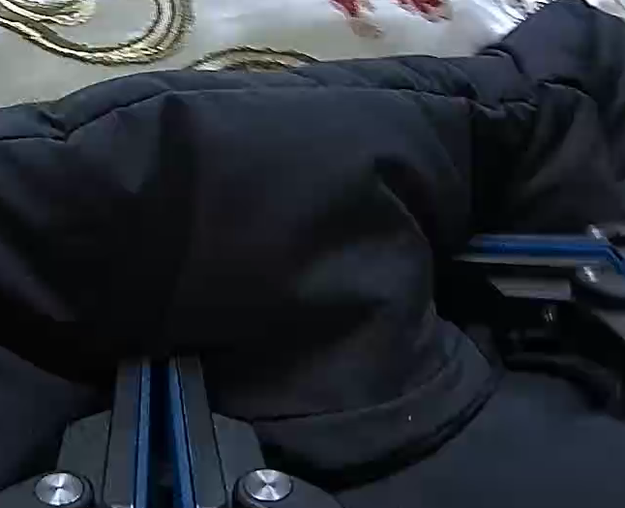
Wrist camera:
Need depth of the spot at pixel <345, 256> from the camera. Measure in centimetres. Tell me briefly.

Close to 12.5 cm.

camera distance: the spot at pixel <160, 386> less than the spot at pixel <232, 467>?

No.

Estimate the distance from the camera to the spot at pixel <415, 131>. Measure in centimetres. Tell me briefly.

Depth: 14.4 cm.

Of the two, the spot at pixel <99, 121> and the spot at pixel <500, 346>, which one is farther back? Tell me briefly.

The spot at pixel <500, 346> is more distant.

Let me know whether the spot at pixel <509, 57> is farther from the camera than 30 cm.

No.

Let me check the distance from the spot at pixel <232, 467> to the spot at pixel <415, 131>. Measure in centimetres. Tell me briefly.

Around 9.2 cm, point to point.

